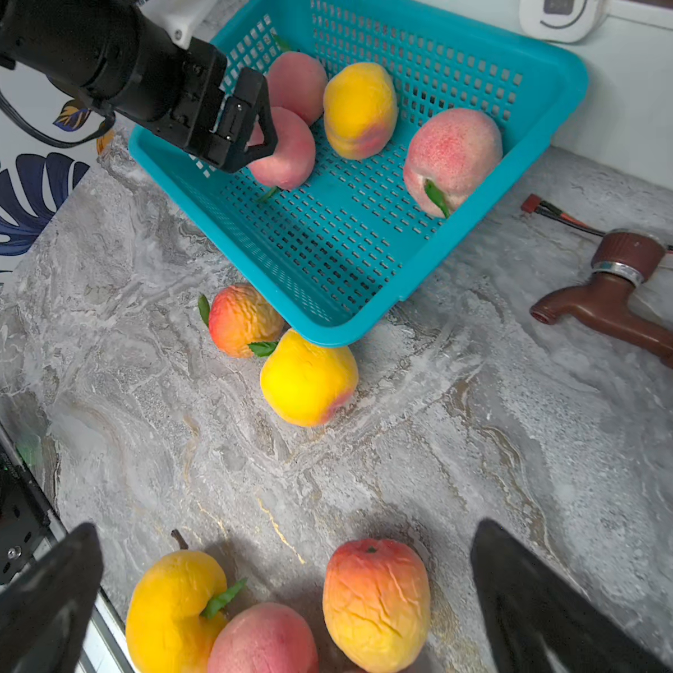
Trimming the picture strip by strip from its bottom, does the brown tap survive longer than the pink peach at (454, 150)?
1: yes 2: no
2: no
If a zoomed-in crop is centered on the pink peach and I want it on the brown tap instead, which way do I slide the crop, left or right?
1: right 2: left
1: right
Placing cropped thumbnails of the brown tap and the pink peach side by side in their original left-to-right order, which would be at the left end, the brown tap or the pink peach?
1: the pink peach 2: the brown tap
1: the pink peach
